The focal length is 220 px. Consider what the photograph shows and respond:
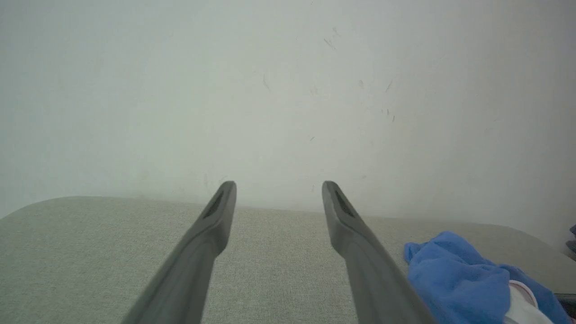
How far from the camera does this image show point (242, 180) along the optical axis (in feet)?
1.751

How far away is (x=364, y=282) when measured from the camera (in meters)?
0.062

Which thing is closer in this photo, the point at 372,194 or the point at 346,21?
the point at 346,21

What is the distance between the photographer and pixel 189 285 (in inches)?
2.38

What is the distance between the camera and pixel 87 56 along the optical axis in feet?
1.317

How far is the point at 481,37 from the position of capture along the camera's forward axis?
0.448m

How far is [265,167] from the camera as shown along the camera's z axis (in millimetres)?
527

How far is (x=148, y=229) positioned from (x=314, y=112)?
371 mm

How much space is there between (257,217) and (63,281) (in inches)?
9.97

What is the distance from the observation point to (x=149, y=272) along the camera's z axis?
0.808 feet

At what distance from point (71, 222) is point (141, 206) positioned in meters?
0.093

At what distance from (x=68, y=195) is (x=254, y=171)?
1.455 feet

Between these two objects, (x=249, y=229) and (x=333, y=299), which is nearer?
(x=333, y=299)

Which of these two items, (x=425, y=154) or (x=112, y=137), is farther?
(x=425, y=154)

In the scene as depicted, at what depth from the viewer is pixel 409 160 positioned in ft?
1.816

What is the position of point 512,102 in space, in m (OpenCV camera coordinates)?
(0.545, -0.132, 0.508)

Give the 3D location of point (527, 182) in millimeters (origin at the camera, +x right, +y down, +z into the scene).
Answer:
(701, 76, 610)
